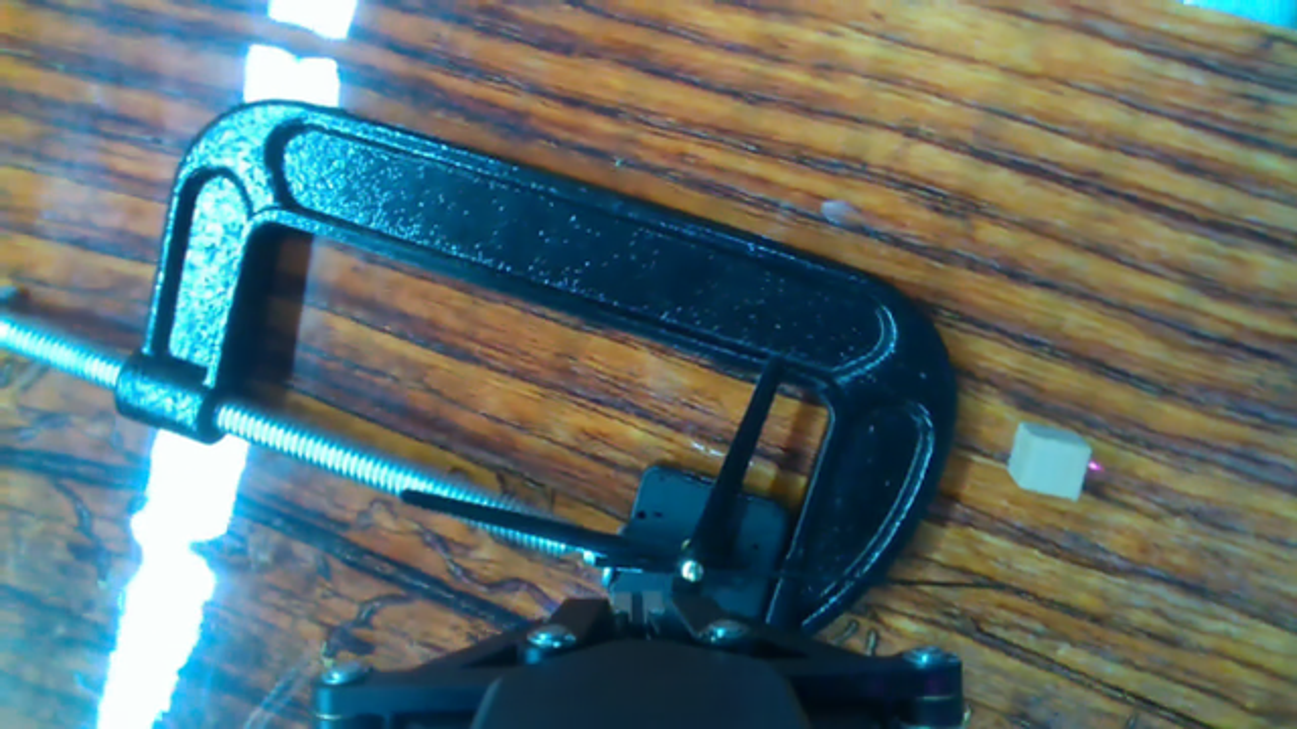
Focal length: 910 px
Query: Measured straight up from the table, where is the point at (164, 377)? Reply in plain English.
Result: Relative to the table, the height of the point at (164, 377) is 24 millimetres.
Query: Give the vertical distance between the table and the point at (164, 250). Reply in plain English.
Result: The point at (164, 250) is 15 millimetres above the table.
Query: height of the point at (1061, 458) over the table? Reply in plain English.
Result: Relative to the table, the height of the point at (1061, 458) is 19 millimetres.
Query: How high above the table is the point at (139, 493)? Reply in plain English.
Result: Measured up from the table, the point at (139, 493) is at 0 millimetres.
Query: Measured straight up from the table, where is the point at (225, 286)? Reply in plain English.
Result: Measured up from the table, the point at (225, 286) is at 16 millimetres.
